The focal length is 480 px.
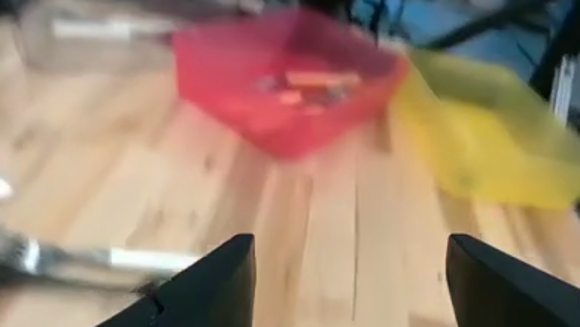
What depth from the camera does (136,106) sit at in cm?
49.4

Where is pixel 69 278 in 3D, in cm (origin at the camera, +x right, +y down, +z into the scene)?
(-14.3, 7.5, 31.5)

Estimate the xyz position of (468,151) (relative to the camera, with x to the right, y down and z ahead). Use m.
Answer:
(0.181, -0.012, 0.482)

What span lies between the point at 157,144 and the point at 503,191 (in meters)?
0.36

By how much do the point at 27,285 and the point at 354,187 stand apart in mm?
291

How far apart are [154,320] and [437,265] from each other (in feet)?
1.26

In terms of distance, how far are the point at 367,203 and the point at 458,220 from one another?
0.320 ft

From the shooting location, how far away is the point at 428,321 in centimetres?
36.1

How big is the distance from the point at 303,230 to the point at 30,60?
33.7 cm

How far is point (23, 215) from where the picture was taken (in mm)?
348

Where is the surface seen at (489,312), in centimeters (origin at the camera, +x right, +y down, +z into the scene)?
(3.6, 2.7, 8.4)

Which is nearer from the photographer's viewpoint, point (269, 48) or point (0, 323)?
point (0, 323)

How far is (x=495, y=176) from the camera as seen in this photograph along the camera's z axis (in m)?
0.49

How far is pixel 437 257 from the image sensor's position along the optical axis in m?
0.42

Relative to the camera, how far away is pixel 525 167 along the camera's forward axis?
0.48 metres

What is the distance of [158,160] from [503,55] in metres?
3.68

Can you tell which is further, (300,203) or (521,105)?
(521,105)

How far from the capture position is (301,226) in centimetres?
41.2

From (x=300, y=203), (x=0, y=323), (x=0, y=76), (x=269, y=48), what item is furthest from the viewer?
(x=269, y=48)

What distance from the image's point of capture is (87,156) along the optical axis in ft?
1.37

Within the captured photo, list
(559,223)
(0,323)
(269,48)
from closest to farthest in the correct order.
1. (0,323)
2. (559,223)
3. (269,48)

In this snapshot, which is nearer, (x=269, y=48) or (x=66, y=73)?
(x=66, y=73)

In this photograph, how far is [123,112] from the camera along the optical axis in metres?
0.48
